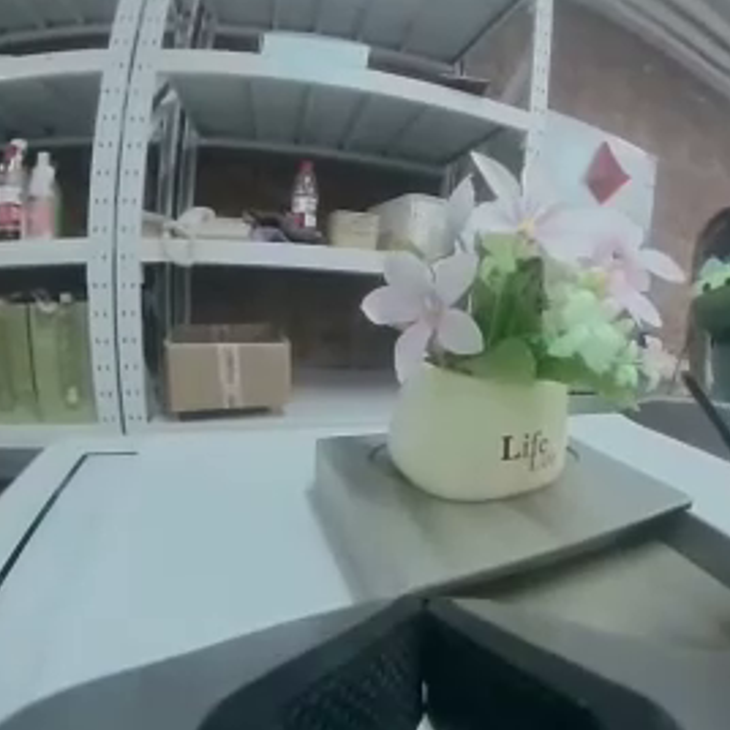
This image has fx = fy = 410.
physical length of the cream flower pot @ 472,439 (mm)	116
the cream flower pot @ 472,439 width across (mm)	72
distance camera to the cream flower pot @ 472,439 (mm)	235
